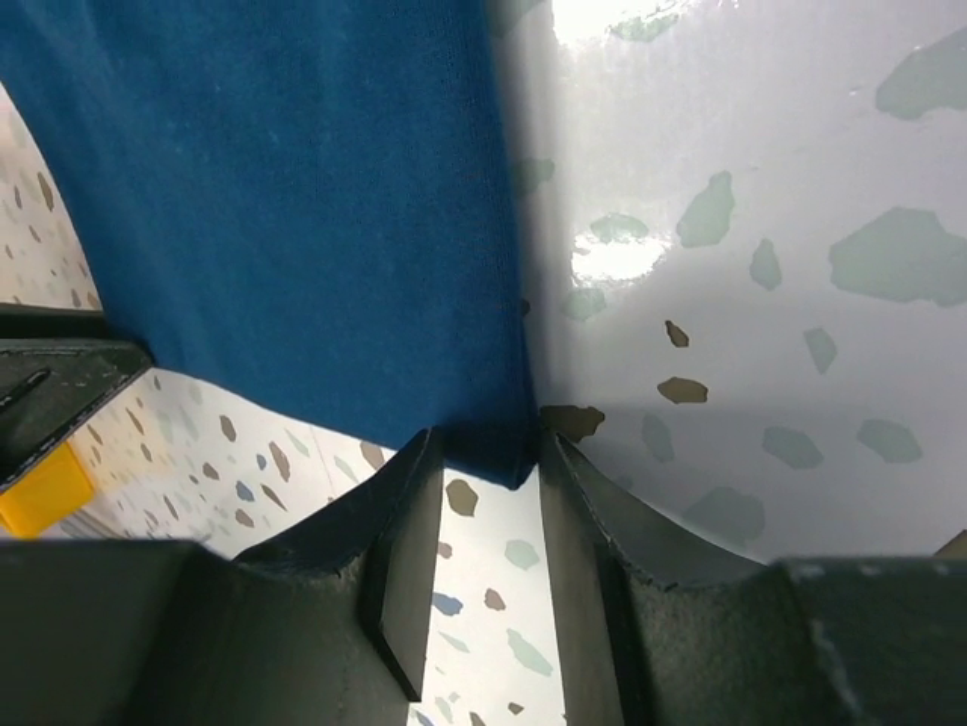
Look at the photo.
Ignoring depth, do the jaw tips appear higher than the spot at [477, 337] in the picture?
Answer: No.
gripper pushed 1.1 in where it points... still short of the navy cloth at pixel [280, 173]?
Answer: Yes.
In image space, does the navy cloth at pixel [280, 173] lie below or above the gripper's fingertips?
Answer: Above.
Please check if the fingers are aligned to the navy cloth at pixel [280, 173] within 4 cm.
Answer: No.
